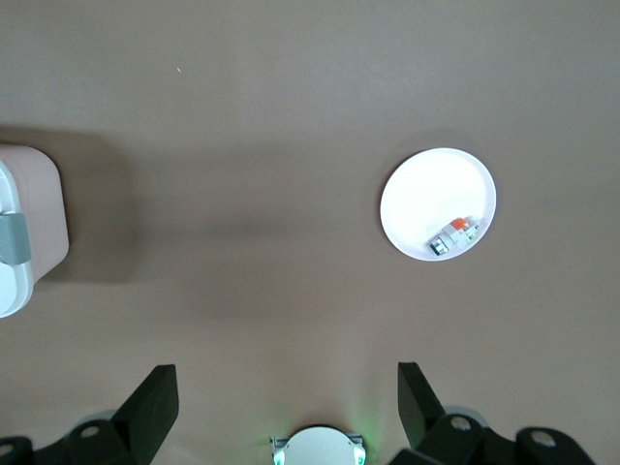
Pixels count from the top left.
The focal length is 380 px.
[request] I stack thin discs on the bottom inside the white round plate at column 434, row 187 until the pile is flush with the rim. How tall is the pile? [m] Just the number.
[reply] 0.012
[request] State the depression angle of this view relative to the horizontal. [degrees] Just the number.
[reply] 72
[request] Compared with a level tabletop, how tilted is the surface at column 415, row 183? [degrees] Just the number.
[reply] 2
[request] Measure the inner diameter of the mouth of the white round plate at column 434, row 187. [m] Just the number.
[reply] 0.174
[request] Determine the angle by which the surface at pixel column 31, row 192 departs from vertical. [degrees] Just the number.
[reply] 11
